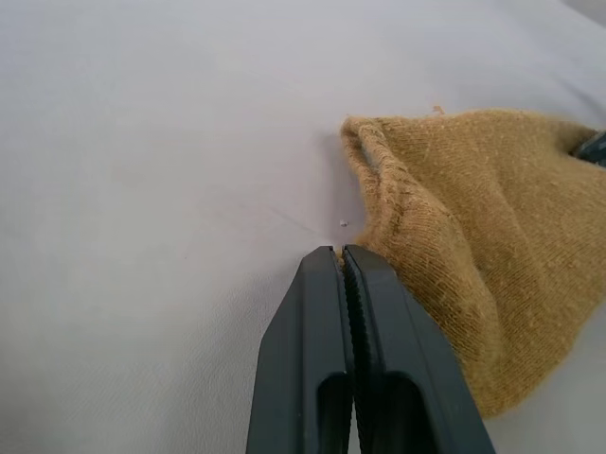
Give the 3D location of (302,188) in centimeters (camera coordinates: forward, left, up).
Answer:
(11.5, 0.0, 1.2)

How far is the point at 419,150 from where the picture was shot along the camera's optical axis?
121 mm

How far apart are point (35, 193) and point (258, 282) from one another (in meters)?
0.062

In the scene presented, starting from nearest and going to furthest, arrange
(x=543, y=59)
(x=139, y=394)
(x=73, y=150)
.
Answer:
(x=139, y=394), (x=73, y=150), (x=543, y=59)

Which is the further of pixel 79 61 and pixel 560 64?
pixel 560 64

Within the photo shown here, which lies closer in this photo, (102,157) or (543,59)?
(102,157)

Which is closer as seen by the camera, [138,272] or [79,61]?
[138,272]

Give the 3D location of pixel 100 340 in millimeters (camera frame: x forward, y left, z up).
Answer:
(81, 44, -24)

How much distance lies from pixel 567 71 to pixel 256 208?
22.7 centimetres

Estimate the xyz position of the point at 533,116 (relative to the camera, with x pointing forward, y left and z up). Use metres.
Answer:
(0.144, -0.090, 0.044)

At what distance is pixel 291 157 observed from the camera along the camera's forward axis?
0.401 feet

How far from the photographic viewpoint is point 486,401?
0.299ft

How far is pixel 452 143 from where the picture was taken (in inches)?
4.93

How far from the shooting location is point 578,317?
0.110 meters

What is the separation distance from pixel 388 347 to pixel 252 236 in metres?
0.053

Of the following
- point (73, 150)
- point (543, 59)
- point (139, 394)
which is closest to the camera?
point (139, 394)

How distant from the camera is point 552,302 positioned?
10.7cm

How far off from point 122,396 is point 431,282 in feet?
0.239

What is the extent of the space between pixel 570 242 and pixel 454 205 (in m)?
0.043

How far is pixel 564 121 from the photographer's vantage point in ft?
0.506

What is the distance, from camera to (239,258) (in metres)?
0.099

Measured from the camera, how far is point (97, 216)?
0.096 metres

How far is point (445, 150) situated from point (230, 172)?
0.231 ft
